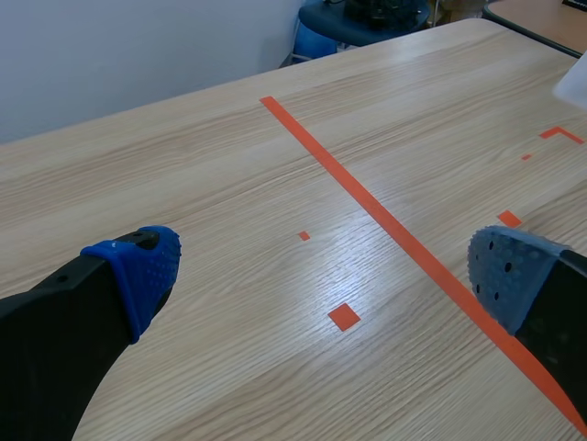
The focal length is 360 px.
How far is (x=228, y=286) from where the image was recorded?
1.013 ft

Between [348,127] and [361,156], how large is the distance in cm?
5.8

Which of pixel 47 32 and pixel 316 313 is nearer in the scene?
pixel 316 313

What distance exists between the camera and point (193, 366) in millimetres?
265

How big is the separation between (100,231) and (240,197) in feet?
0.45

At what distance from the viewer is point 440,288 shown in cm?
31.5

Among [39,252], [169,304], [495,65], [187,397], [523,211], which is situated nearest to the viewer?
[187,397]

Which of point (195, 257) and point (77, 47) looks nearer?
point (195, 257)

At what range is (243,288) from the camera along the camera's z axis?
0.31 m

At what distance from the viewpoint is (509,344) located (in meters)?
0.28

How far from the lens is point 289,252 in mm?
334

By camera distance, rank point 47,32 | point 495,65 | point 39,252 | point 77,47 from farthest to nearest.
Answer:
point 77,47 → point 47,32 → point 495,65 → point 39,252

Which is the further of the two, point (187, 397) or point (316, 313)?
point (316, 313)

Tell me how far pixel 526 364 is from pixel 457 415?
7.3 centimetres

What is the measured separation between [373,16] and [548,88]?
1027mm

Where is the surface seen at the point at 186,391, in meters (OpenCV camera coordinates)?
(-0.078, 0.116, 0.254)

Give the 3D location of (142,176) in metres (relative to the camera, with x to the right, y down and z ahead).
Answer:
(-0.167, -0.055, 0.389)

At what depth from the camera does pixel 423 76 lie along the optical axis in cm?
55.1

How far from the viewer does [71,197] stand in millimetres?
364

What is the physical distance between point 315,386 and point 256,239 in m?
0.14

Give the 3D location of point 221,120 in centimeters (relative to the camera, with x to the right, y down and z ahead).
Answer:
(-9.6, -13.6, 45.8)

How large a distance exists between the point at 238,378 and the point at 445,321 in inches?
6.73

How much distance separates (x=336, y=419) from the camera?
246mm
